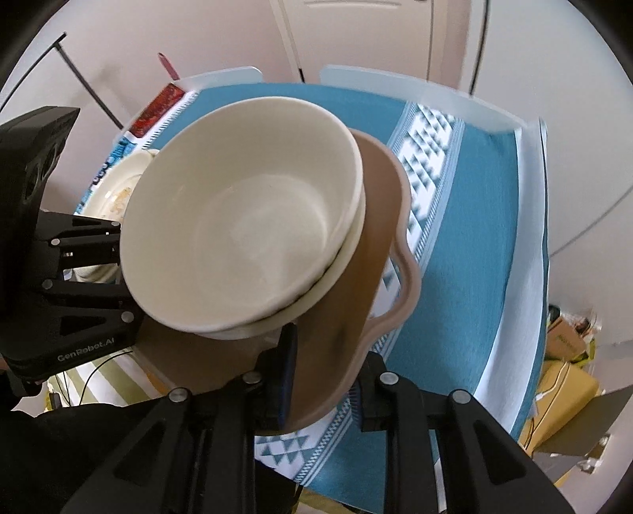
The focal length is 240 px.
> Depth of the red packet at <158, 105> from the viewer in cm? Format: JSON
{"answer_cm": 35.4}
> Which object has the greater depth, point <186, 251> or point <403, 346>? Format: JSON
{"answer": "point <403, 346>"}
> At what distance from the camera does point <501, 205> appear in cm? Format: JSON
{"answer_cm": 16.9}
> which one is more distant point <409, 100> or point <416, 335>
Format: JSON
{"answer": "point <409, 100>"}
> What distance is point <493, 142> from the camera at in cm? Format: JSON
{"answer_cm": 19.0}
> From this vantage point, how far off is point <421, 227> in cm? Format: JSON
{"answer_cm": 18.3}
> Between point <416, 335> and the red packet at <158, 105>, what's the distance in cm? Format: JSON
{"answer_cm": 60.8}
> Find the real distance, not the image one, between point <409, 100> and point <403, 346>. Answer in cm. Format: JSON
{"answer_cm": 27.4}
